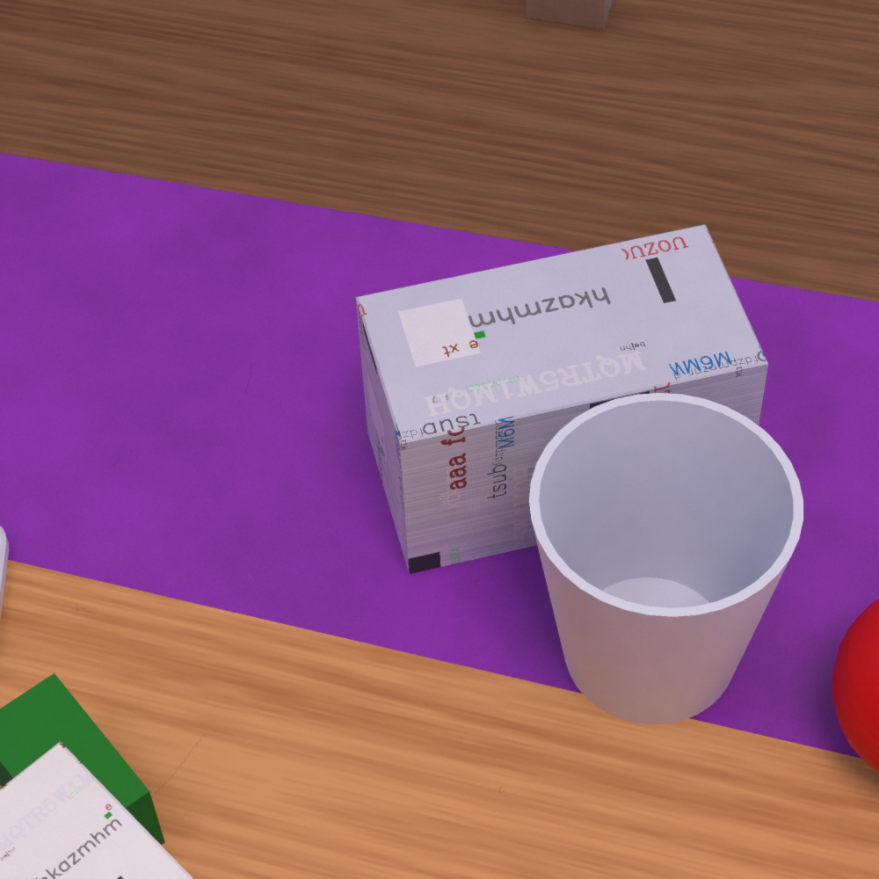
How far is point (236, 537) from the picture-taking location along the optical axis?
73.0 centimetres

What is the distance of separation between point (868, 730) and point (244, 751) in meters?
0.202

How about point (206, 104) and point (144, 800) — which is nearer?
point (144, 800)

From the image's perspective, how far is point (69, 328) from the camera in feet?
2.595

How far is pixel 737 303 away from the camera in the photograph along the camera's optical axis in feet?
2.257

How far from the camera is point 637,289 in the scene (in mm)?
693

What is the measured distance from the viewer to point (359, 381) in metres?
0.771

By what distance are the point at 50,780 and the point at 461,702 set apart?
0.226 metres

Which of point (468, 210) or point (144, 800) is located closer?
point (144, 800)

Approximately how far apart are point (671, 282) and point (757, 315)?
0.101 m

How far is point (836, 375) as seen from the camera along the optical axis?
767 millimetres

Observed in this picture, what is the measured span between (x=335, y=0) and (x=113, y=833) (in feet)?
5.418

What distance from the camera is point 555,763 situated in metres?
0.672

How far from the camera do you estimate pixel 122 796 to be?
630mm

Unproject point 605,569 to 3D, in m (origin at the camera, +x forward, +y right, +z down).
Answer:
(0.701, 0.056, 0.044)

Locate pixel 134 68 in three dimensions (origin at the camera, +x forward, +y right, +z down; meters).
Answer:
(1.990, -0.295, -0.360)

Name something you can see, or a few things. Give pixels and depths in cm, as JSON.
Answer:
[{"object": "cup", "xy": [661, 541], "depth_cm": 69.6}]

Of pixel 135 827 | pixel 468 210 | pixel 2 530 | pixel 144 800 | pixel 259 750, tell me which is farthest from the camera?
pixel 468 210
